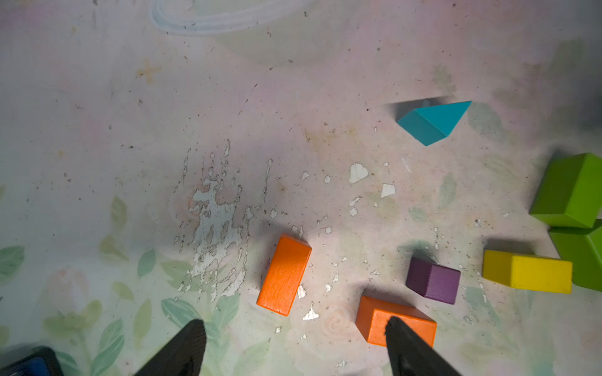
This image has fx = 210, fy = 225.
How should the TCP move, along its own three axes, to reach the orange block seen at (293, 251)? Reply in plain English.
Measured from the fingertips in the tool frame, the orange block seen at (293, 251) lies 0.2 cm to the left, 3.2 cm down and 7.8 cm forward.
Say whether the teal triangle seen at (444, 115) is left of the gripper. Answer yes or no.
no
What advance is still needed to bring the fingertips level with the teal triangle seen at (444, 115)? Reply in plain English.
Along where the gripper points, the separation between its tips and the teal triangle seen at (444, 115) is 13.6 cm.
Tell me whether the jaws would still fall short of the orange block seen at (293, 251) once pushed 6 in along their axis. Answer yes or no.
no
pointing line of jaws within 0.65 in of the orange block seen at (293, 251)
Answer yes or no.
no
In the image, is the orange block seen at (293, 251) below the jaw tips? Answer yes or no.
No.
